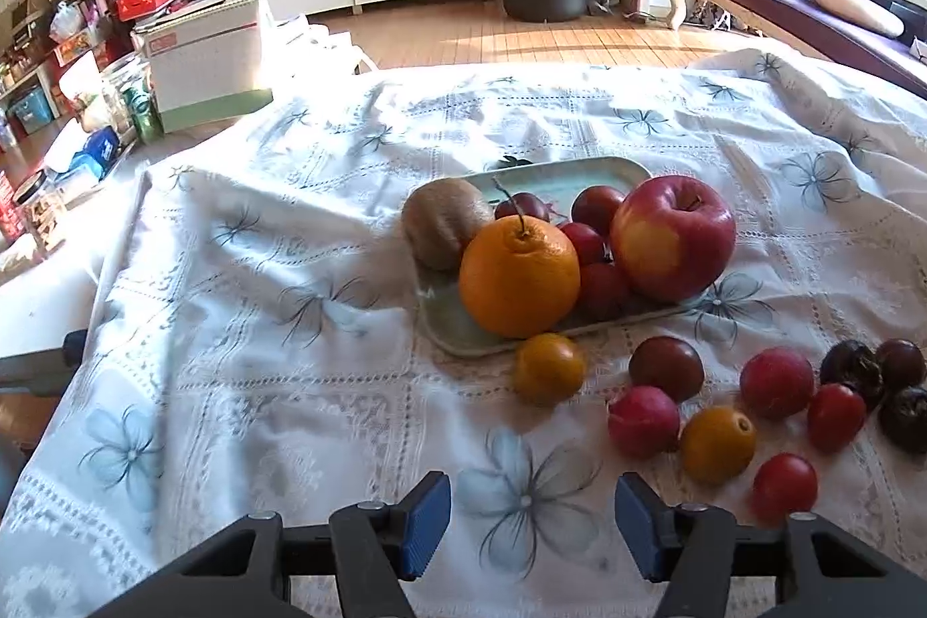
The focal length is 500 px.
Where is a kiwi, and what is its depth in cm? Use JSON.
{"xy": [441, 231], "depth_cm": 28.8}
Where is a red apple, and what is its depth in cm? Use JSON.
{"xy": [673, 238], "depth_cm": 26.3}
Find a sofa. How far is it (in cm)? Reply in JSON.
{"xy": [832, 17], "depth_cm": 107.1}
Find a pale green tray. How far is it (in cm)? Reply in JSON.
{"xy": [586, 173], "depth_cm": 37.2}
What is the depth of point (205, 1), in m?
1.773
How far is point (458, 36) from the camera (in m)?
1.723
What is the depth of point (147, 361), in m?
0.292
